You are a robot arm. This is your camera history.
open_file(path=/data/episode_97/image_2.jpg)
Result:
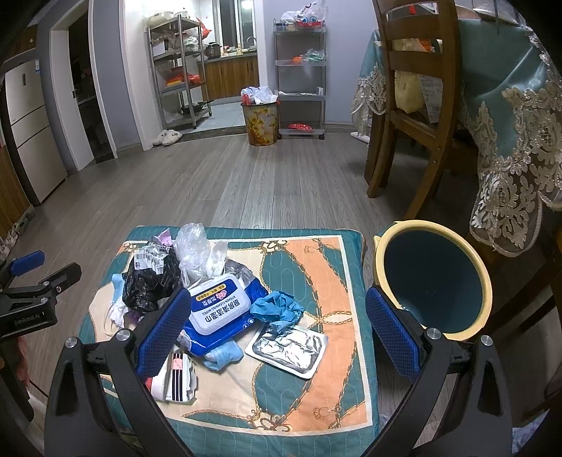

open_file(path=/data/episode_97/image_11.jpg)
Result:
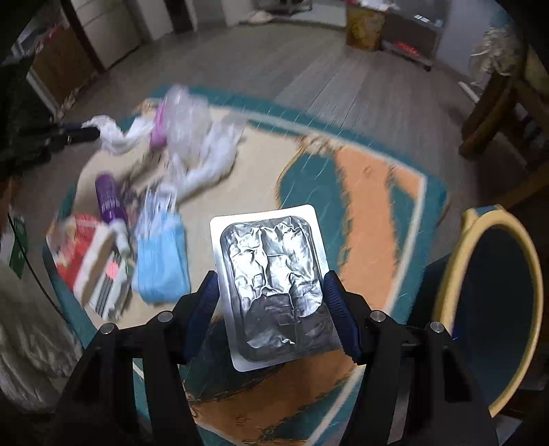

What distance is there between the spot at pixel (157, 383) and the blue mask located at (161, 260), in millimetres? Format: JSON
{"answer_mm": 136}
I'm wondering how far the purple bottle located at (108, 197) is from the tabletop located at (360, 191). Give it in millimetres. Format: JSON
{"answer_mm": 284}
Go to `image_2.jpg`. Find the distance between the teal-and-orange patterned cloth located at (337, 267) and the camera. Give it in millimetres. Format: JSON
{"answer_mm": 350}
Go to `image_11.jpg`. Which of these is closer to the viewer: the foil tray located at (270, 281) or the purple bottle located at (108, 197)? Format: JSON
{"answer": "foil tray"}
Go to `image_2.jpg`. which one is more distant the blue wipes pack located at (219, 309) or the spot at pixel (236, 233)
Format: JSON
{"answer": "spot at pixel (236, 233)"}
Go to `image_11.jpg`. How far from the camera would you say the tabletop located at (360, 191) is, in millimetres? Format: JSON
{"answer_mm": 194}
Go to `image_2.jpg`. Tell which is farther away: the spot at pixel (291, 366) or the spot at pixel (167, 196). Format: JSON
{"answer": "spot at pixel (167, 196)"}
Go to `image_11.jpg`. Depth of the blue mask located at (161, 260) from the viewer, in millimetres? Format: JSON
{"answer_mm": 163}
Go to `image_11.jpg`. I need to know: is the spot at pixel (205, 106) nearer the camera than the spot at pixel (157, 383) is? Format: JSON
{"answer": false}
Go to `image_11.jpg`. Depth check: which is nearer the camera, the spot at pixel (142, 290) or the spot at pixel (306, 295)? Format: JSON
{"answer": "spot at pixel (306, 295)"}
